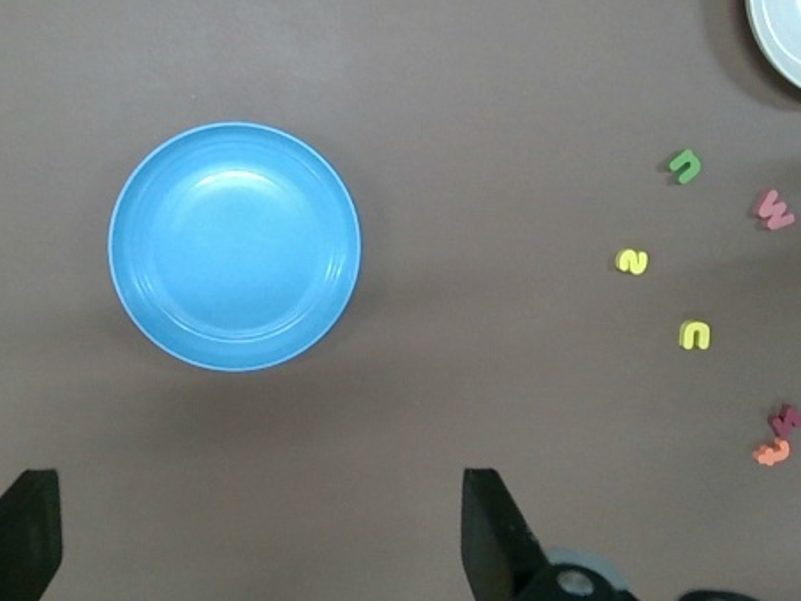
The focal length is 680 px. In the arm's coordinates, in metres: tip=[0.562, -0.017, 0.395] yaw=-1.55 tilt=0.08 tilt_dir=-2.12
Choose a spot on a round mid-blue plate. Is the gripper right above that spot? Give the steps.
Round mid-blue plate: pixel (236, 226)
Where the gripper would land: (263, 241)
Error right in the picture ≈ -0.022 m
Error up in the picture ≈ 0.013 m
Picture right, in the arm's axes = (cos(yaw), sin(yaw)) = (cos(-1.55), sin(-1.55)) = (0.021, -1.000)
Picture up, in the arm's axes = (-sin(yaw), cos(yaw)) = (1.000, 0.021)
Move = error right · picture right + error up · picture up = -0.022 · (0.021, -1.000) + 0.013 · (1.000, 0.021) = (0.013, 0.022) m
Target = tip + move = (0.562, -0.017) + (0.013, 0.022) = (0.575, 0.005) m
Length of the move = √(0.013² + 0.022²) = 0.026 m
Lined up (within 0.02 m)? 0.026 ≥ 0.02, so no
